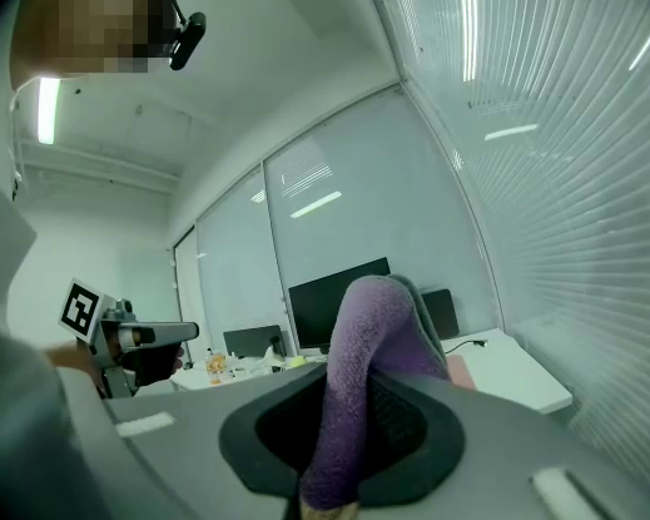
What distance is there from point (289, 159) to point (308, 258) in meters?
0.865

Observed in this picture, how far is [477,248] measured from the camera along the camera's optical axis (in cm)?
79.2

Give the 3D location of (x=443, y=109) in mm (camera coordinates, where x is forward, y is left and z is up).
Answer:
(686, -549, 748)

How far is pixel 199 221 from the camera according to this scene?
2289 mm

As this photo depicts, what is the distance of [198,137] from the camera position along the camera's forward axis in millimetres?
2411

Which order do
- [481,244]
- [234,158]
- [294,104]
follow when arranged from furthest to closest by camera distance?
[234,158] → [294,104] → [481,244]

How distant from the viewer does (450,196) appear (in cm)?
87.9

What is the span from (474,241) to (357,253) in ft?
2.170

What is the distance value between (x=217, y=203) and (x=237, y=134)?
2.766 feet

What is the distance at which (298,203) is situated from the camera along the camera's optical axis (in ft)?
4.628

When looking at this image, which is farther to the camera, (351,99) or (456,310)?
(351,99)

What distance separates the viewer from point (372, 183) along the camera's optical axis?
112.0cm

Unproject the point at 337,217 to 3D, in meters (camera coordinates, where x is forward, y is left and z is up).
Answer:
(1.232, -0.079, 0.280)

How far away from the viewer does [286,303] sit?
1418 mm

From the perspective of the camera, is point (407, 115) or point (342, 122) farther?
point (342, 122)

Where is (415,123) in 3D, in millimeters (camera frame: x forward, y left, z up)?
(995, -547, 887)

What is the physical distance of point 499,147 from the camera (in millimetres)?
415

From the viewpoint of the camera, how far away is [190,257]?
2451 mm

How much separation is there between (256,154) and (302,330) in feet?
5.471

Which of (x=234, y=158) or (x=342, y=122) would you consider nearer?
(x=342, y=122)

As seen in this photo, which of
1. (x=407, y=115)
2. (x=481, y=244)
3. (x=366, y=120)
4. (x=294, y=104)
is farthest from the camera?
(x=294, y=104)

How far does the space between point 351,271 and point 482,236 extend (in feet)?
2.338

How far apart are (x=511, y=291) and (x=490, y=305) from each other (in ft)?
0.537
